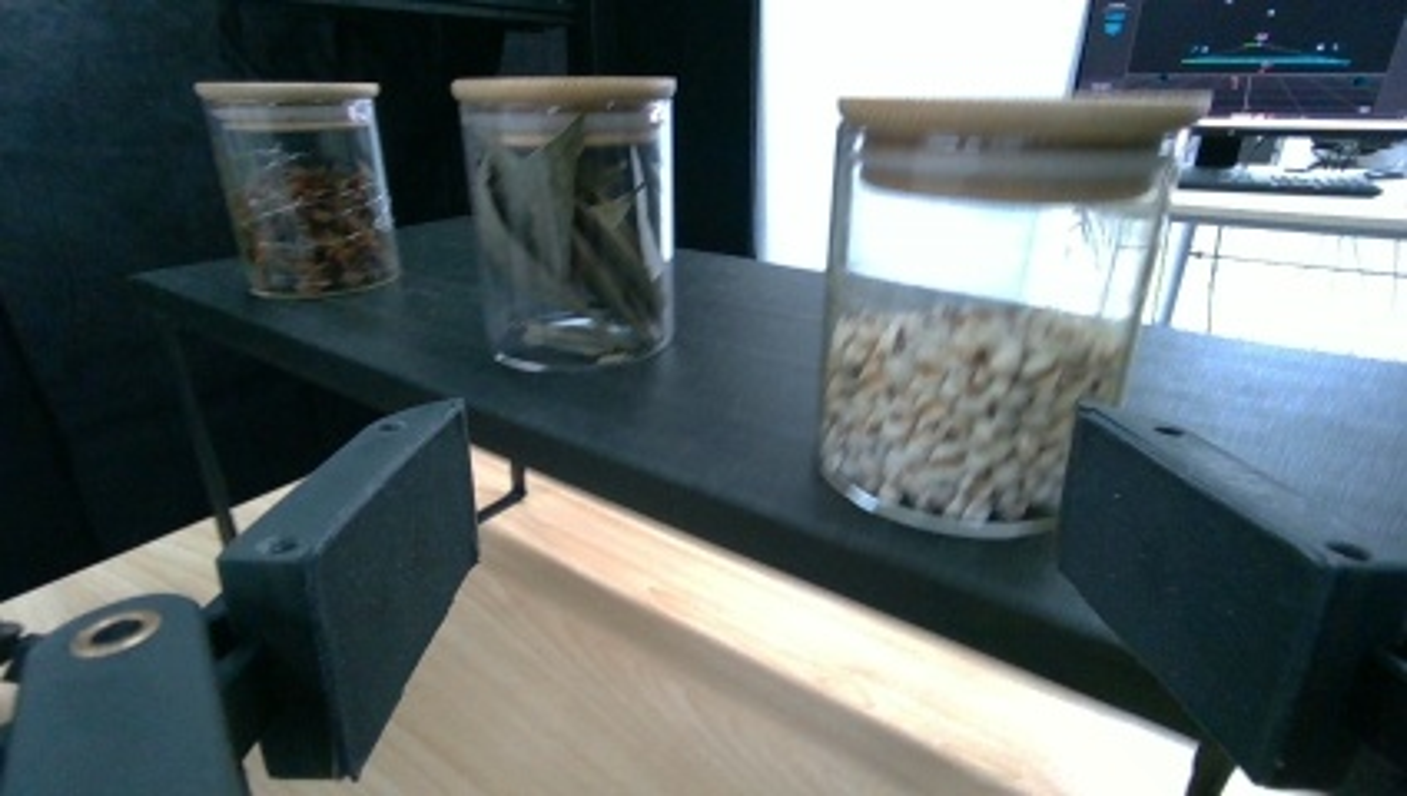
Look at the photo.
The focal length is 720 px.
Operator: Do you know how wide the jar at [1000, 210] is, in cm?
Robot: 5.7
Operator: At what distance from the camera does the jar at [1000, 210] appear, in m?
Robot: 0.122
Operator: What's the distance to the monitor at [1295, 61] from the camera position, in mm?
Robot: 1387
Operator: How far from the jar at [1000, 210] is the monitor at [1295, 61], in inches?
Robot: 70.4
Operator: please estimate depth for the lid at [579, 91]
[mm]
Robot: 196
